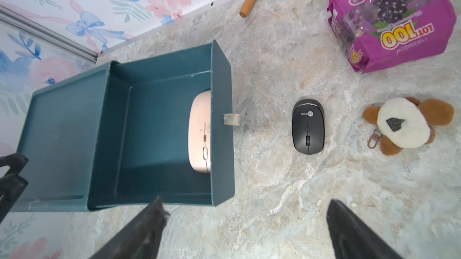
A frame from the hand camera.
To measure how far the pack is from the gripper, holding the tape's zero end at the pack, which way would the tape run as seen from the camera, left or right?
Left.
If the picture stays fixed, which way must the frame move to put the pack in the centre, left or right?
Right.
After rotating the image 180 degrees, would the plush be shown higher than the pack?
Yes.
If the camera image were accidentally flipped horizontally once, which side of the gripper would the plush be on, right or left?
Left.
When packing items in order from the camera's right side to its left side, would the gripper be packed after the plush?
Yes.
